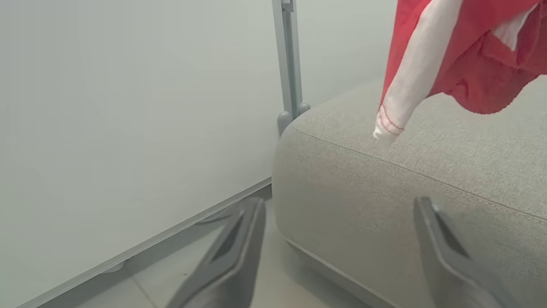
(1) When you look at this picture and think about how far things are from the camera, which would you say is nearer, the point at (76, 44) or the cushion @ (527, 158)?
Solution: The cushion @ (527, 158).
(2) Give the 3D distance separating the point at (120, 276) and the point at (76, 44). Round it.
Solution: 18 inches.
(3) Quick one: depth of the point at (120, 276)? Round it.
Solution: 32 inches.
(4) Need depth of the point at (268, 124) from the camera. Round it.
Solution: 36 inches.
(5) Next, the distance between the point at (7, 231) and the cushion @ (527, 158). Round it.
Solution: 30 inches.
(6) Estimate the true distance between the point at (268, 124) and the point at (518, 164). Round it.
Solution: 24 inches.
(7) How far does the point at (136, 136) lie from the point of view of this shot? Round it.
Solution: 29 inches.
